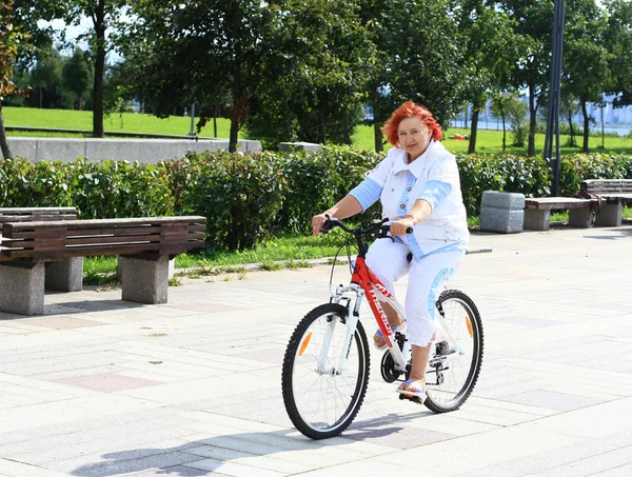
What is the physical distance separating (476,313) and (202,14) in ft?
47.6

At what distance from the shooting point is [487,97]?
37.5 m

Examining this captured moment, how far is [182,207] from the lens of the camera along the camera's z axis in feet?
44.2

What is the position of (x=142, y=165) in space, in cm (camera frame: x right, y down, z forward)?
(-197, -82, 1285)

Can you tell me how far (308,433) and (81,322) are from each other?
12.3ft

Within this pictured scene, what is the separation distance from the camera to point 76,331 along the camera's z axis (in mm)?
8531

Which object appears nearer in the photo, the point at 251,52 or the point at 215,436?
the point at 215,436

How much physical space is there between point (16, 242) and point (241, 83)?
41.5ft

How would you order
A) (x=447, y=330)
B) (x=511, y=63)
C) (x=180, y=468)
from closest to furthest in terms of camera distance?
(x=180, y=468) < (x=447, y=330) < (x=511, y=63)

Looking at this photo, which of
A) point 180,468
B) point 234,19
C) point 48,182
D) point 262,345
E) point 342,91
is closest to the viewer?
point 180,468

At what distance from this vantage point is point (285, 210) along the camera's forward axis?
51.4 feet

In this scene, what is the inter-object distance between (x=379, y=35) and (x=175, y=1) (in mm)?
12182

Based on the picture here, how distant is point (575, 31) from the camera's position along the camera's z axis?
2114 inches

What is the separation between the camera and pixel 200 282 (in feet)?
37.8

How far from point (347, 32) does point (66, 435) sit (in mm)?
16763

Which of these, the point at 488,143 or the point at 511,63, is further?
the point at 488,143

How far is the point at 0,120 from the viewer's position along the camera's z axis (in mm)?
17609

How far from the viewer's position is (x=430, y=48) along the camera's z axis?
3019 centimetres

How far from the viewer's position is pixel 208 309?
985 cm

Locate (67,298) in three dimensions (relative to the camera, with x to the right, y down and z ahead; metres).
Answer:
(-2.22, 0.54, 10.12)

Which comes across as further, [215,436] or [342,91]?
[342,91]

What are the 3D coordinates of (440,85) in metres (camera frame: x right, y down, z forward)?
(3.32, -4.07, 30.16)

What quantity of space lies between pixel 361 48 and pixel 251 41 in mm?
8338
